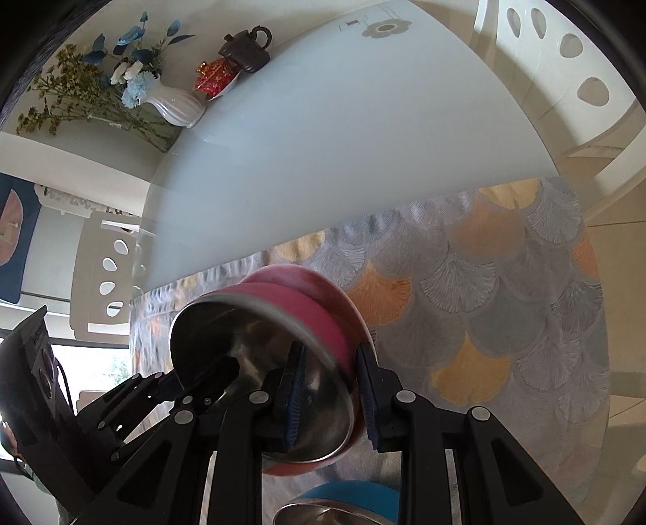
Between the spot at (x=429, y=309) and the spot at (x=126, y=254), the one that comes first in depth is the spot at (x=429, y=309).
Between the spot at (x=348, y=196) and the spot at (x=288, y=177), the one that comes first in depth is the spot at (x=348, y=196).
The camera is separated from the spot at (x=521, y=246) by 128mm.
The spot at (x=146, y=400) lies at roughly 120mm from the camera.
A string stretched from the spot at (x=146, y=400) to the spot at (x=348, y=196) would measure 209mm.
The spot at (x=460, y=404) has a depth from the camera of 133mm.
